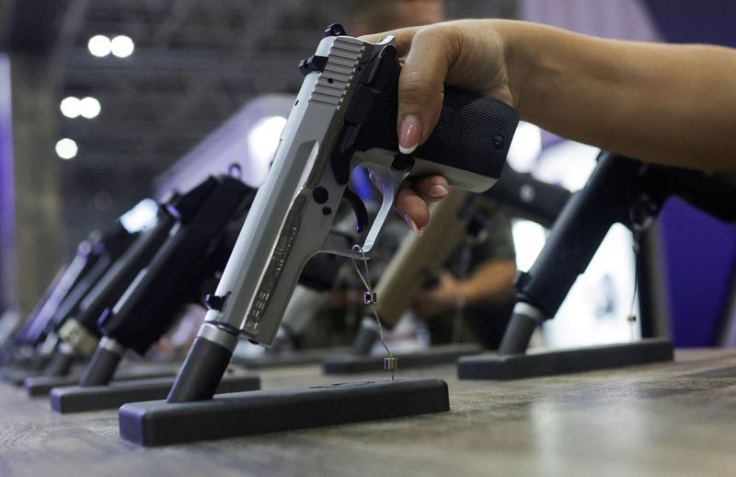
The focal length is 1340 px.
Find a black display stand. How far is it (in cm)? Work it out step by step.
Location: (279, 410)
Edges: (121, 426), (447, 393)
Apparent span = sqrt((447 - 121)^2 + (426 - 393)^2) = 328 px
Actual span: about 20.0 cm
Depth = focal length * actual span / apparent span = 1340 * 20.0 / 328 = 81.7 cm
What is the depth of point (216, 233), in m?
1.160
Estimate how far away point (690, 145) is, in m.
1.061
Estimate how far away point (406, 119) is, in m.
0.862
